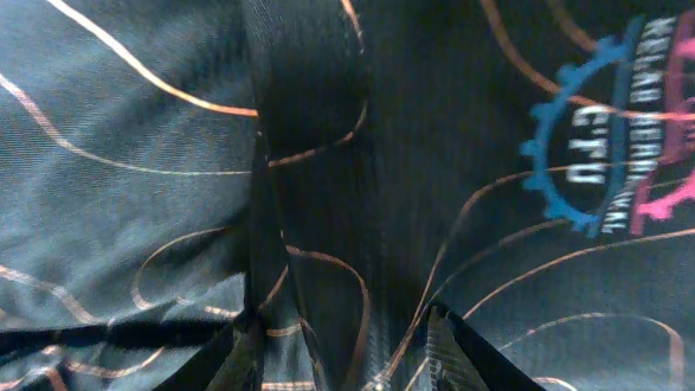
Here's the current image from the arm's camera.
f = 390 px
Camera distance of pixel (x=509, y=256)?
It's roughly 3.5 in from the lens.
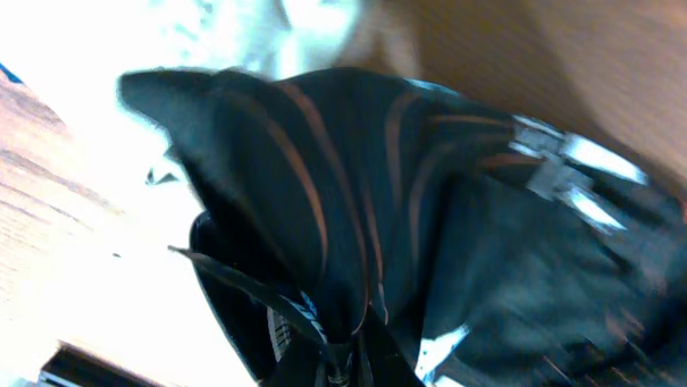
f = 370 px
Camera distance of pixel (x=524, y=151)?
It's roughly 7.1 in from the lens.
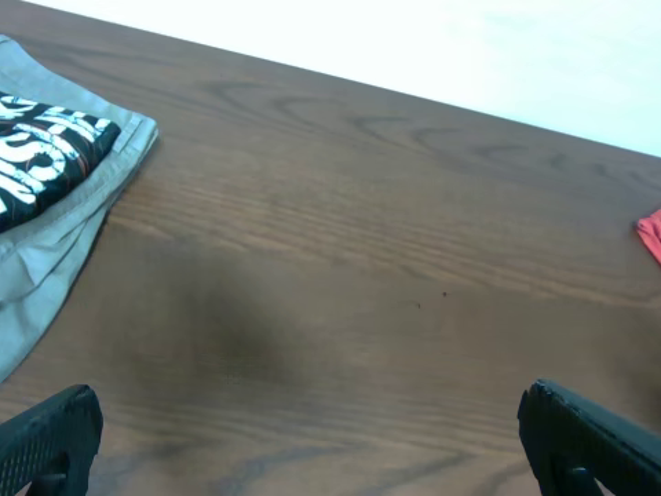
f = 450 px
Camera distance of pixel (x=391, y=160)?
It's roughly 23.5 in from the lens.
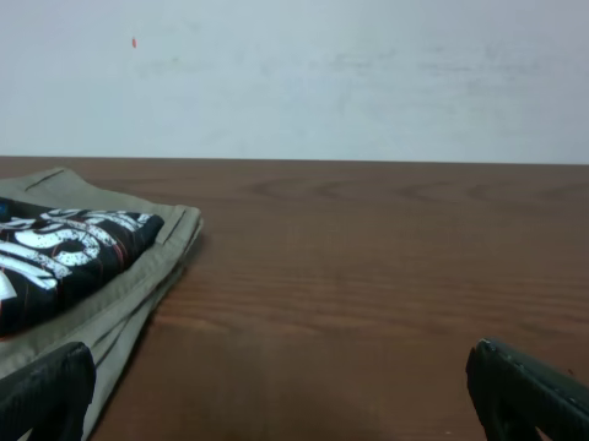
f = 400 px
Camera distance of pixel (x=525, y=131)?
It's roughly 23.2 in from the lens.
